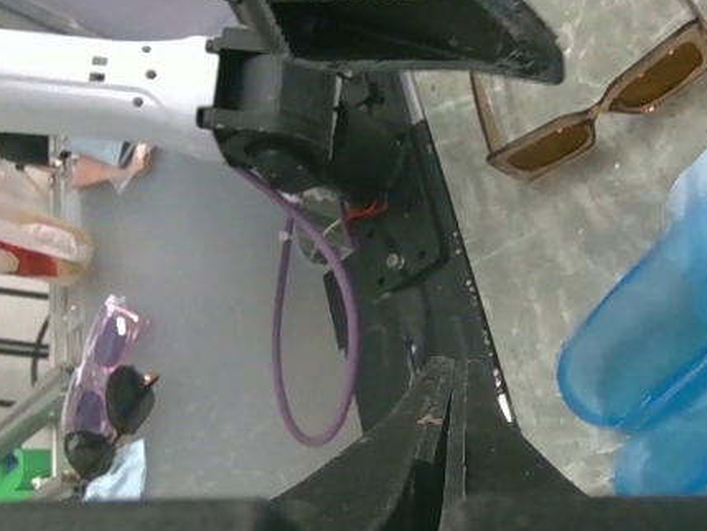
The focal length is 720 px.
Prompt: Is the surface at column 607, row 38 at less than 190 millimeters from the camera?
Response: no

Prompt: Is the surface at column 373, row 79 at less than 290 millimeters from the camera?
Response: no

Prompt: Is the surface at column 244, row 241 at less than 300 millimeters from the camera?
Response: no

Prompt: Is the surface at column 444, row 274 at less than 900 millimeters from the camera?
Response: yes

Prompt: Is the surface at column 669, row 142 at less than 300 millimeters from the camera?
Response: no

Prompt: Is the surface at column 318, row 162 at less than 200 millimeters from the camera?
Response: no

